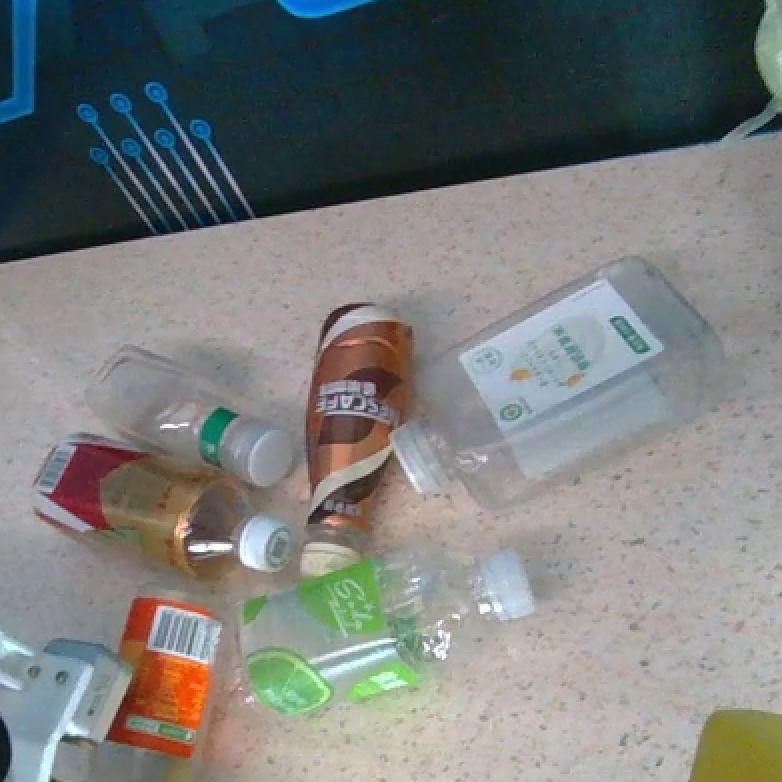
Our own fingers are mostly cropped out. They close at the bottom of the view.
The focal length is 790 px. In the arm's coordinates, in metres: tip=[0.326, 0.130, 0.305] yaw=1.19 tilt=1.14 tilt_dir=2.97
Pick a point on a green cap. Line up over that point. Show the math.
Green cap: pixel (219, 439)
Where the gripper would land: below the picture
Gap right in the picture ≈ -0.164 m
Gap up in the picture ≈ 0.272 m
Picture right, in the arm's axes = (cos(yaw), sin(yaw)) = (cos(1.19), sin(1.19)) = (0.372, 0.928)
Picture up, in the arm's axes = (-sin(yaw), cos(yaw)) = (-0.928, 0.372)
Move = gap right × picture right + gap up × picture up = -0.164 × (0.372, 0.928) + 0.272 × (-0.928, 0.372) = (-0.313, -0.051) m
Goal = tip + move = (0.326, 0.130) + (-0.313, -0.051) = (0.013, 0.079) m
Distance to move = √((-0.313)² + (-0.051)²) = 0.317 m
Lined up before the move (within 0.02 m)? 0.317 ≥ 0.02, so no
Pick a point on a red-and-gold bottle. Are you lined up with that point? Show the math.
Red-and-gold bottle: pixel (139, 509)
Where the gripper would land: below the picture
Gap right in the picture ≈ -0.206 m
Gap up in the picture ≈ 0.224 m
Picture right, in the arm's axes = (cos(yaw), sin(yaw)) = (cos(1.19), sin(1.19)) = (0.372, 0.928)
Picture up, in the arm's axes = (-sin(yaw), cos(yaw)) = (-0.928, 0.372)
Move = gap right × picture right + gap up × picture up = -0.206 × (0.372, 0.928) + 0.224 × (-0.928, 0.372) = (-0.285, -0.108) m
Goal = tip + move = (0.326, 0.130) + (-0.285, -0.108) = (0.041, 0.022) m
Distance to move = √((-0.285)² + (-0.108)²) = 0.305 m
Lined up (within 0.02 m)? 0.305 ≥ 0.02, so no
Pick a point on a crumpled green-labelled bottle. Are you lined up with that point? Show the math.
Crumpled green-labelled bottle: pixel (369, 623)
Where the gripper would land: below the picture
Gap right in the picture ≈ -0.073 m
Gap up in the picture ≈ 0.128 m
Picture right, in the arm's axes = (cos(yaw), sin(yaw)) = (cos(1.19), sin(1.19)) = (0.372, 0.928)
Picture up, in the arm's axes = (-sin(yaw), cos(yaw)) = (-0.928, 0.372)
Move = gap right × picture right + gap up × picture up = -0.073 × (0.372, 0.928) + 0.128 × (-0.928, 0.372) = (-0.146, -0.020) m
Goal = tip + move = (0.326, 0.130) + (-0.146, -0.020) = (0.180, 0.110) m
Distance to move = √((-0.146)² + (-0.020)²) = 0.147 m
Lined up (within 0.02 m)? 0.147 ≥ 0.02, so no
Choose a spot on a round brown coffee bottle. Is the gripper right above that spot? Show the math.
Round brown coffee bottle: pixel (359, 403)
Where the gripper would land: below the picture
Gap right in the picture ≈ -0.070 m
Gap up in the picture ≈ 0.261 m
Picture right, in the arm's axes = (cos(yaw), sin(yaw)) = (cos(1.19), sin(1.19)) = (0.372, 0.928)
Picture up, in the arm's axes = (-sin(yaw), cos(yaw)) = (-0.928, 0.372)
Move = gap right × picture right + gap up × picture up = -0.070 × (0.372, 0.928) + 0.261 × (-0.928, 0.372) = (-0.268, 0.032) m
Goal = tip + move = (0.326, 0.130) + (-0.268, 0.032) = (0.058, 0.162) m
Distance to move = √((-0.268)² + 0.032²) = 0.270 m
Lined up (within 0.02 m)? 0.270 ≥ 0.02, so no
